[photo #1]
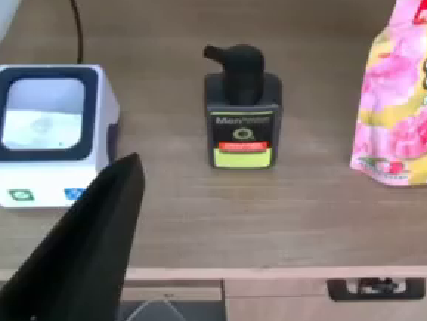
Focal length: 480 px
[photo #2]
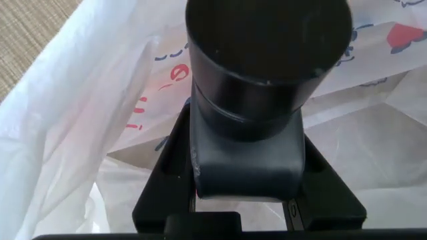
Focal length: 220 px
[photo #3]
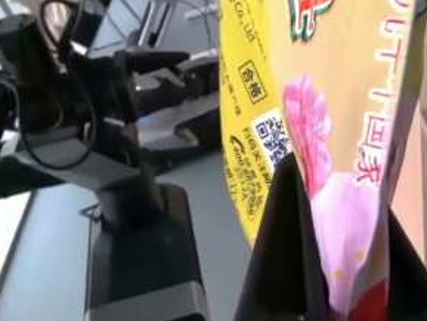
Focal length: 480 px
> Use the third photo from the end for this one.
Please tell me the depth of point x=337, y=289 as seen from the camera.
48.9 centimetres.
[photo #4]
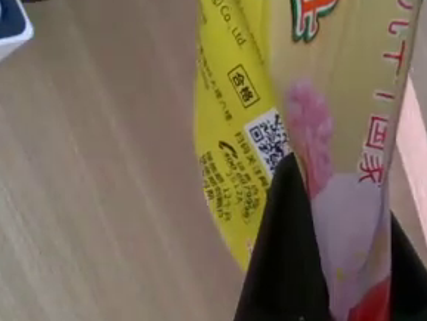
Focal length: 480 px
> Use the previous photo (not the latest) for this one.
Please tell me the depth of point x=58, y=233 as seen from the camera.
205.8 centimetres.
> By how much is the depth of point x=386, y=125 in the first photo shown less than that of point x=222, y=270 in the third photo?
114.8 centimetres.
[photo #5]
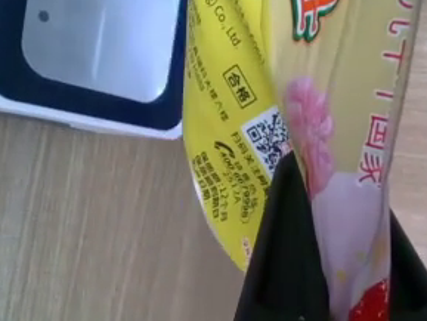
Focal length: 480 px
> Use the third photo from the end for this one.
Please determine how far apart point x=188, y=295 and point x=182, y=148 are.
148.9 centimetres.
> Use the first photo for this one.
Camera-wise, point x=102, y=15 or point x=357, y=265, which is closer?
Point x=357, y=265.
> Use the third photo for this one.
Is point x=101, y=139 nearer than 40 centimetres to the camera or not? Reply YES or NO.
NO.
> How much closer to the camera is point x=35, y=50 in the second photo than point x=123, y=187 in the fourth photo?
29.7 centimetres.
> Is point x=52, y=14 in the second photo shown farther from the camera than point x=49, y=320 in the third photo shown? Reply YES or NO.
NO.
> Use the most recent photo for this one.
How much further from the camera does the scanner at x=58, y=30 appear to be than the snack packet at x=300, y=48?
12.4 centimetres.
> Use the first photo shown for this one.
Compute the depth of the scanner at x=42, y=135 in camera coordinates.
43.2 centimetres.
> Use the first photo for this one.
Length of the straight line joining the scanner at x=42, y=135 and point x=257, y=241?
20.8 centimetres.
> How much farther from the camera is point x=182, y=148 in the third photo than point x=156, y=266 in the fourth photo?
157.6 centimetres.
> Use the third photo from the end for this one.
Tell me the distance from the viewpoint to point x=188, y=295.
57.5 centimetres.
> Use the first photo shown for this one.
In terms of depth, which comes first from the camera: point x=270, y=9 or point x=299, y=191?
Point x=299, y=191.
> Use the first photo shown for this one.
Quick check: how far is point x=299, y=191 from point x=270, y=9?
24.1 centimetres.
